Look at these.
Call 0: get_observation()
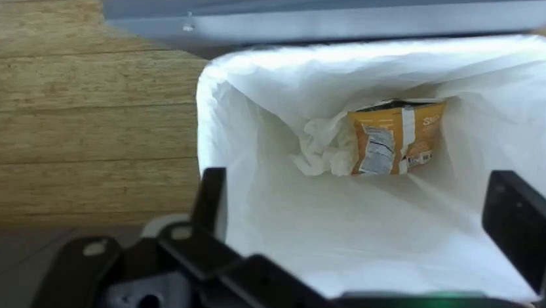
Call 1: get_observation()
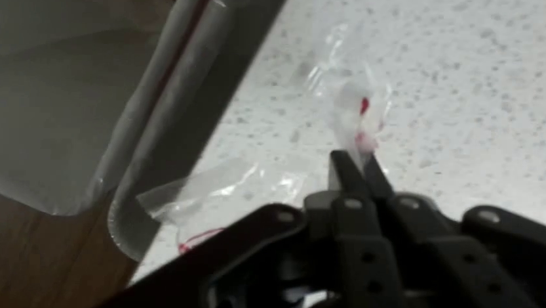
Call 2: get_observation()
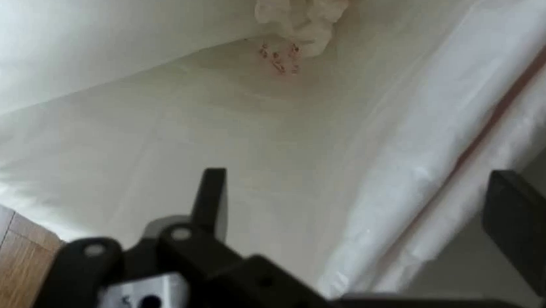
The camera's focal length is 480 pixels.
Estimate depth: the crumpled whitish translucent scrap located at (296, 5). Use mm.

601 mm.

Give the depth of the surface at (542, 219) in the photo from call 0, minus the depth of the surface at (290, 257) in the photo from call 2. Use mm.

-193 mm.

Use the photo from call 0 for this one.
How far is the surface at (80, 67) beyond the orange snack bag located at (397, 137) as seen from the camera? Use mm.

500 mm.

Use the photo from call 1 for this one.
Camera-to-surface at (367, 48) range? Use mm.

209 mm.

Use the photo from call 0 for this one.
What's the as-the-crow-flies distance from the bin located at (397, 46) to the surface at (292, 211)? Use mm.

380 mm.

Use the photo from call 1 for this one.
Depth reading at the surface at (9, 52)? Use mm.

623 mm.

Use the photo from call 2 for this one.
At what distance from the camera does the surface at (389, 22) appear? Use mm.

468 mm.

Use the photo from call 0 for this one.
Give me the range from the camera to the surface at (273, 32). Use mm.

414 mm.

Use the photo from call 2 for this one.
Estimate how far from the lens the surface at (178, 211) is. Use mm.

330 mm.

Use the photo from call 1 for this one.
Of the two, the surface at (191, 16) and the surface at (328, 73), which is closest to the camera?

The surface at (328, 73).

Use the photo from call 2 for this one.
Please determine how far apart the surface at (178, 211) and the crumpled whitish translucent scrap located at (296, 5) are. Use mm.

366 mm.

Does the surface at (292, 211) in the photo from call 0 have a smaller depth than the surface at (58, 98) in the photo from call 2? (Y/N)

N.

